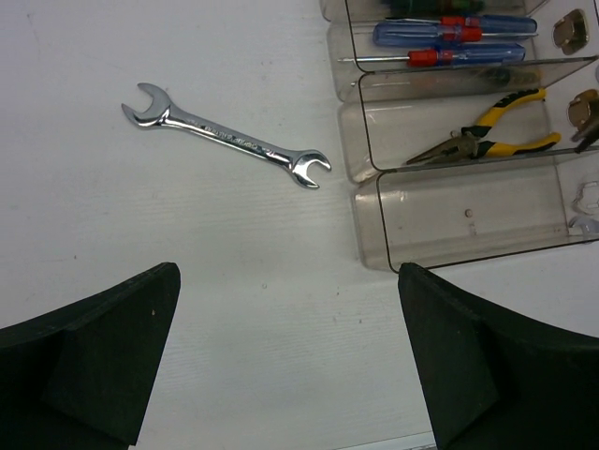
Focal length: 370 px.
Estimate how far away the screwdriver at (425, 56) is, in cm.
36.4
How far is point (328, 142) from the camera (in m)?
0.332
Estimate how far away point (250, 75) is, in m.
0.325
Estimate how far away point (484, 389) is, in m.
0.080
